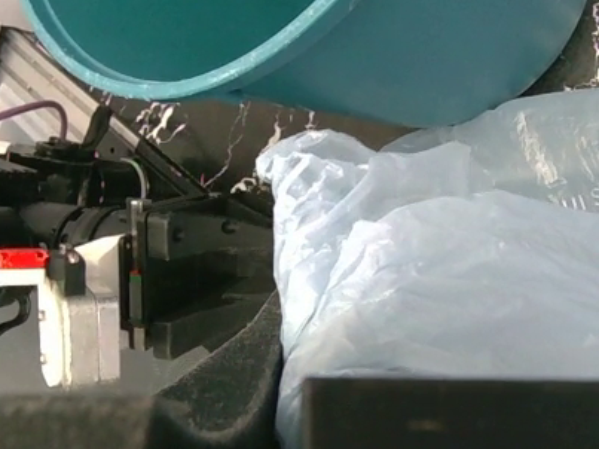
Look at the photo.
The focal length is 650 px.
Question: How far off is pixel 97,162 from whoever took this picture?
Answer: ~23.7 inches

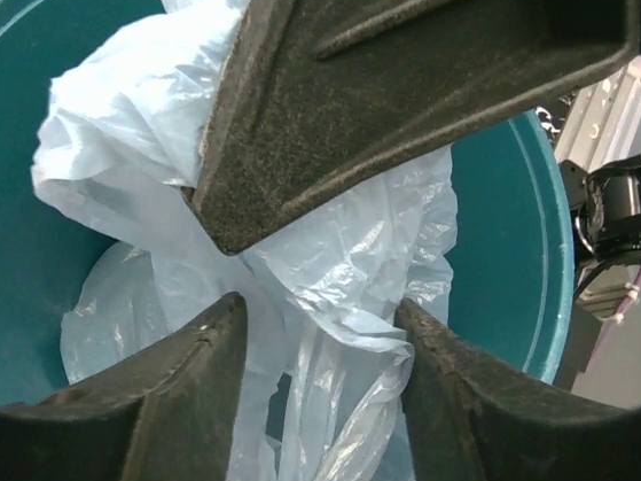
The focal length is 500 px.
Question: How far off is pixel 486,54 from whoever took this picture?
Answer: ~3.5 inches

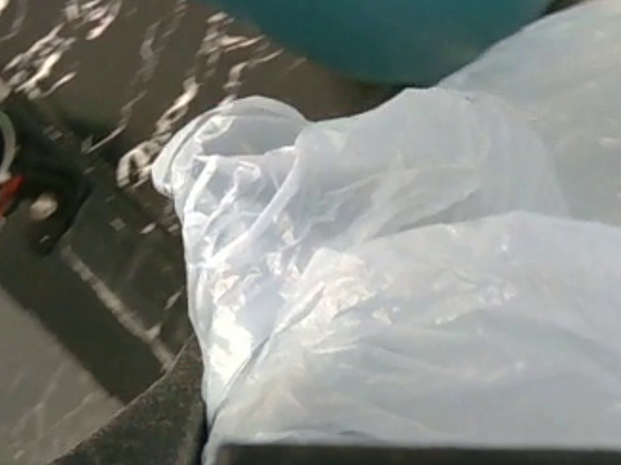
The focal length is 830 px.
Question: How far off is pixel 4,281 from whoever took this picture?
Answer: ~25.0 inches

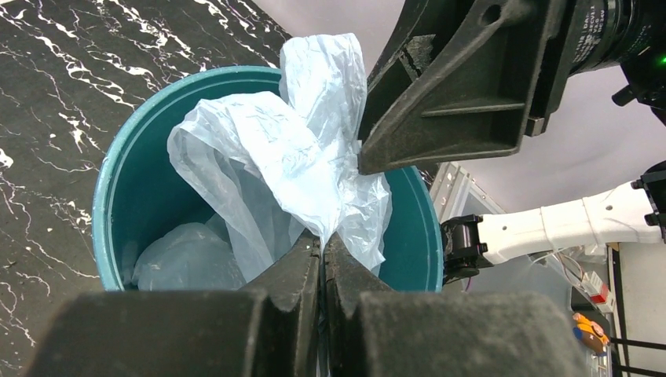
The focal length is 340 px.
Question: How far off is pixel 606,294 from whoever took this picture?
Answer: ~33.3 inches

